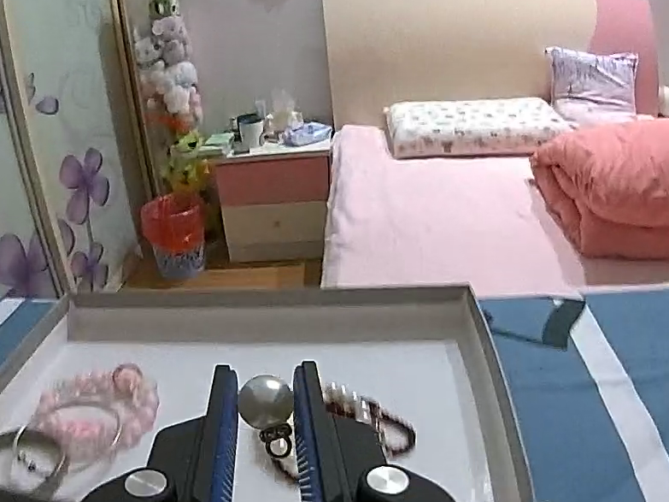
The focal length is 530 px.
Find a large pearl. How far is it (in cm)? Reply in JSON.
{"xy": [264, 401], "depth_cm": 11.8}
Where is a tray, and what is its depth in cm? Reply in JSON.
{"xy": [411, 347], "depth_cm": 36.0}
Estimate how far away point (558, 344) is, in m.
0.335
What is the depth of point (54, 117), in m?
1.668
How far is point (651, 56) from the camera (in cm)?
171.2
